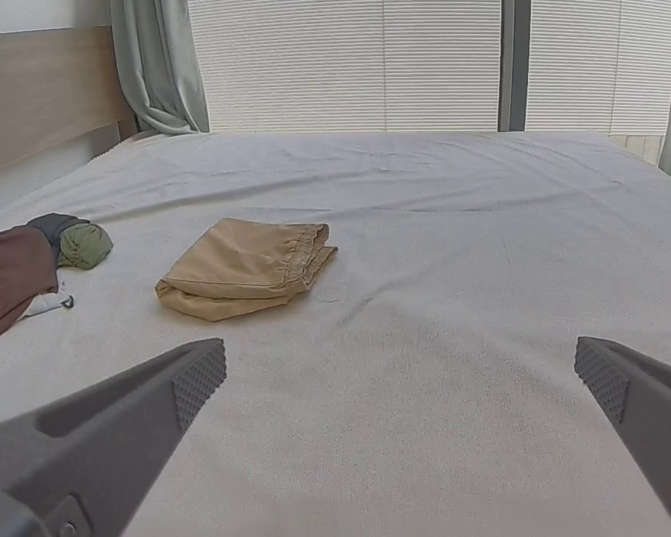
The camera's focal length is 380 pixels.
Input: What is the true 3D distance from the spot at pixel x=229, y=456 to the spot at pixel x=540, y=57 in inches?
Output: Approx. 60.0 inches.
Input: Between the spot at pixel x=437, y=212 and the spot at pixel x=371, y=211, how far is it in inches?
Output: Approx. 5.6 inches.
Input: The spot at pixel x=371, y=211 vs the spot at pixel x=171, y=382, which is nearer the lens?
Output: The spot at pixel x=171, y=382.
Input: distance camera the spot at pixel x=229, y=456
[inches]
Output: Approx. 15.8 inches.
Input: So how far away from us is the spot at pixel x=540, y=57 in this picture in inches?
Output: Approx. 45.8 inches.
